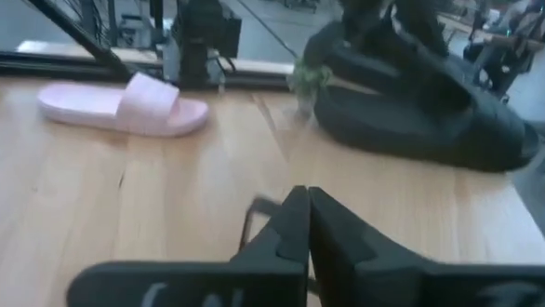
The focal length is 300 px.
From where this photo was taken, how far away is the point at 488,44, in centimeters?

267 centimeters or so.

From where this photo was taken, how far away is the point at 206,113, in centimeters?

52 centimeters or so.

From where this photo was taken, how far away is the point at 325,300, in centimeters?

8 centimeters or so.

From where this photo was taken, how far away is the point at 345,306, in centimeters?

6 centimeters or so.

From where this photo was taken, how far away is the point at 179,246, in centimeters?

32 centimeters or so.

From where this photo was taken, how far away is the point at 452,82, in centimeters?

29 centimeters or so.

